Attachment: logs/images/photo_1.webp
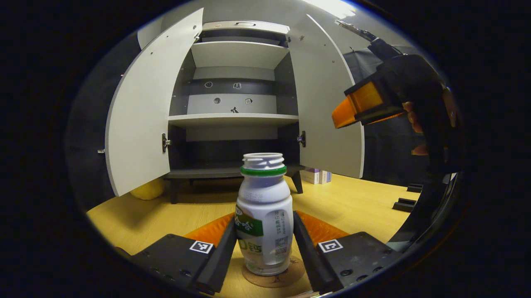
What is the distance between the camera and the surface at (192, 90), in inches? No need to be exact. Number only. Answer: 24
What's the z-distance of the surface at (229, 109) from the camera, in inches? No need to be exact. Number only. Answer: 27
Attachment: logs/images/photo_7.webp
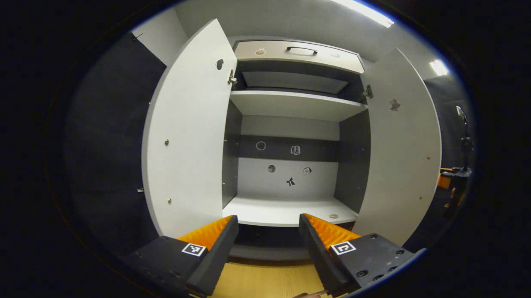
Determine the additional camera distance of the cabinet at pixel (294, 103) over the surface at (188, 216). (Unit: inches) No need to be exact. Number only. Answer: 10
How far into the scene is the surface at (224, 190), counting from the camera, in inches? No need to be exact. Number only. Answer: 18
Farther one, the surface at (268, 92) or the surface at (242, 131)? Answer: surface at (242, 131)
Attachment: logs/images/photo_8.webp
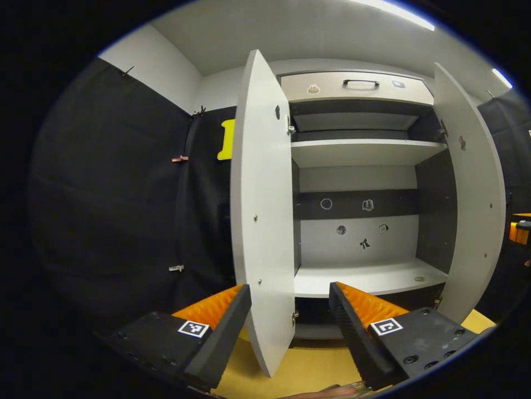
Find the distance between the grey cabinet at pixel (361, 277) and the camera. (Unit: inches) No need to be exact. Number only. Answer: 19
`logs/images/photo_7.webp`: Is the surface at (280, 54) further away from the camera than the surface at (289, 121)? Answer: No.
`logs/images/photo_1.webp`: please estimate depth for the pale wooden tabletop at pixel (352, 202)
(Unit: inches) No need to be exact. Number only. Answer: 15
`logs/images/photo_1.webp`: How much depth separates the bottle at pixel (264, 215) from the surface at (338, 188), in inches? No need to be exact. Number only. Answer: 17
